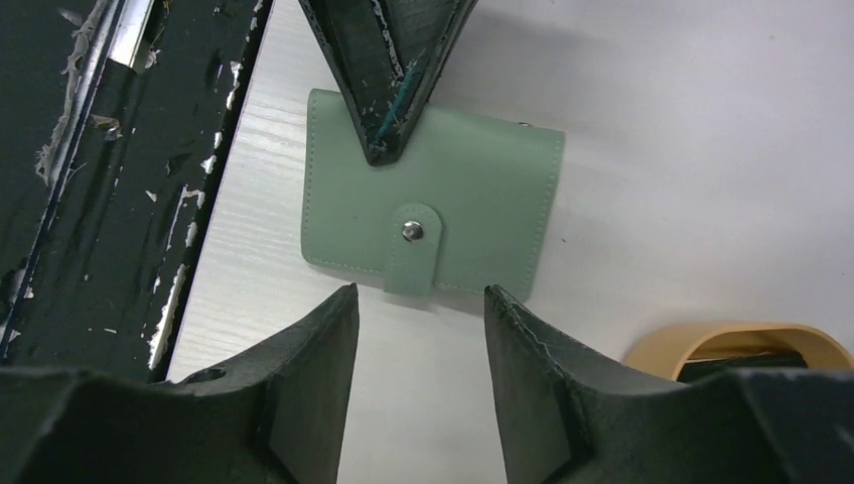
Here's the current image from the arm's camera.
### how far till the fingertips are even with the sage-green card holder at (460, 197)
(in m) Roughly is fine. Number only.
0.05

### For alignment with the sage-green card holder at (460, 197), is a left correction of the hand required? Write 1 for yes and 0 for no.
0

